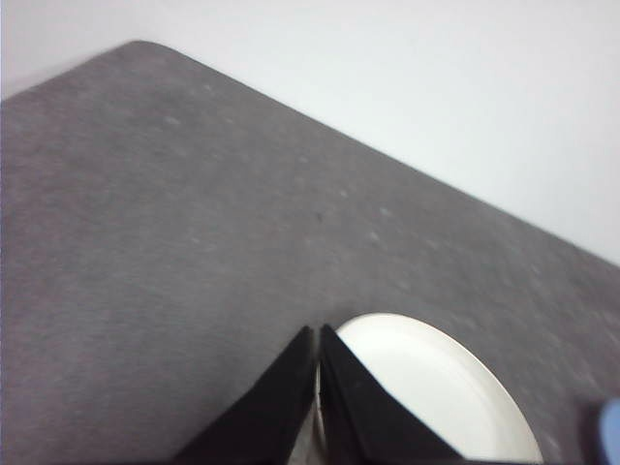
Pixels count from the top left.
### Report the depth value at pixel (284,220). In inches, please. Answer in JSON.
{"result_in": 19.3}

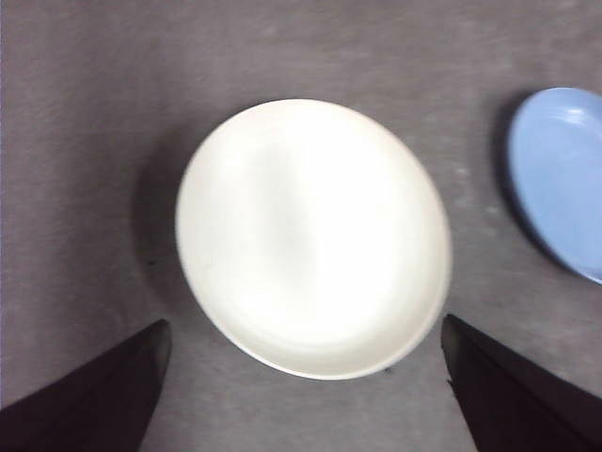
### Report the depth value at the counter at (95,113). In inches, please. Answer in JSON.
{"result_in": 11.8}

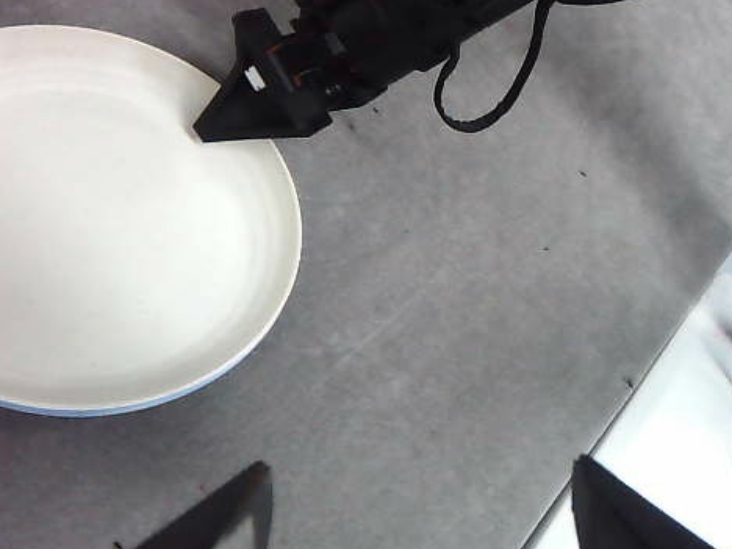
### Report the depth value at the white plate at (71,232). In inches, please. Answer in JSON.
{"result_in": 13.7}

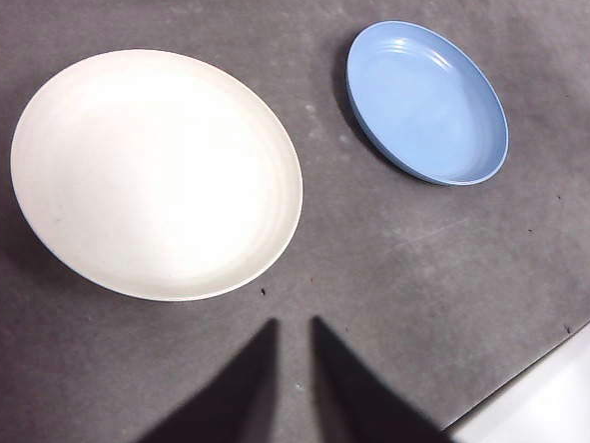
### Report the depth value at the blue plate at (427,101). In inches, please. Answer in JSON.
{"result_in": 19.7}

